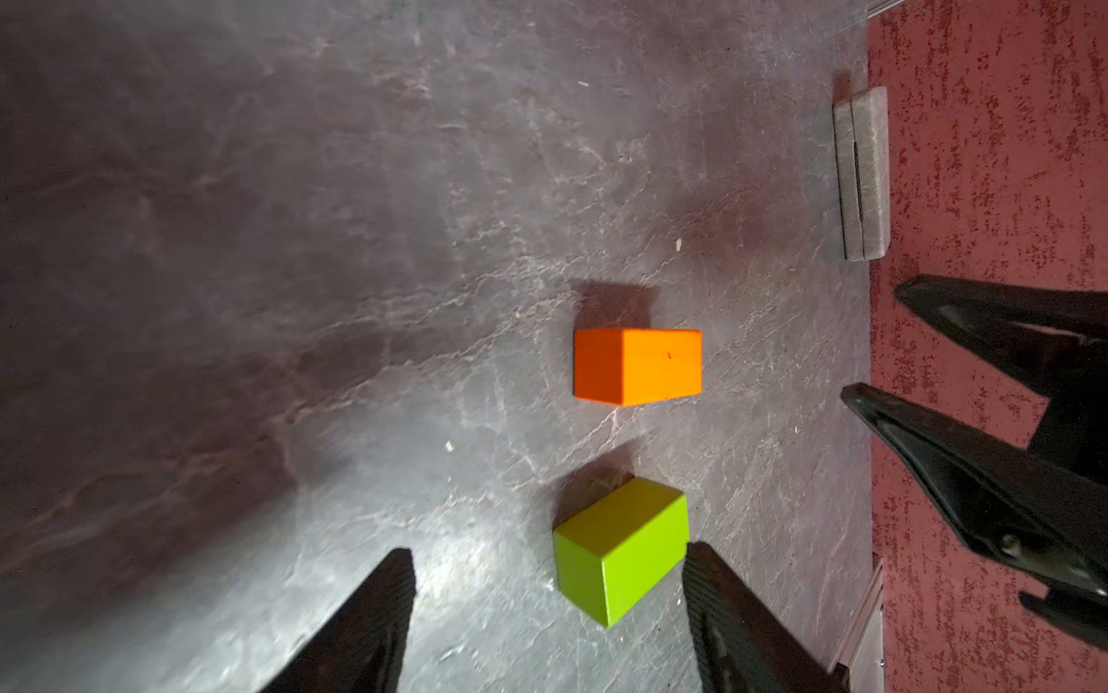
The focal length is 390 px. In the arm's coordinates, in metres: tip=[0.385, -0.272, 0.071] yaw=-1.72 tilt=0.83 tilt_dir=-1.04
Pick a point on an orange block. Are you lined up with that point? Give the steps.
Orange block: at (638, 366)
Where the gripper would land if it went straight down: (446, 498)
Gap right in the image ≈ 0.069 m
Gap up in the image ≈ 0.043 m
Image right, in the arm's axes = (cos(yaw), sin(yaw)) = (cos(-1.72), sin(-1.72)) = (-0.149, -0.989)
Image up, in the arm's axes = (-sin(yaw), cos(yaw)) = (0.989, -0.149)
Move = gap right × image right + gap up × image up = 0.069 × (-0.149, -0.989) + 0.043 × (0.989, -0.149) = (0.032, -0.075) m
Target = tip + move = (0.385, -0.272) + (0.032, -0.075) = (0.417, -0.347) m
Distance to move = √(0.032² + (-0.075)²) = 0.082 m
Lined up (within 0.02 m)? 0.082 ≥ 0.02, so no
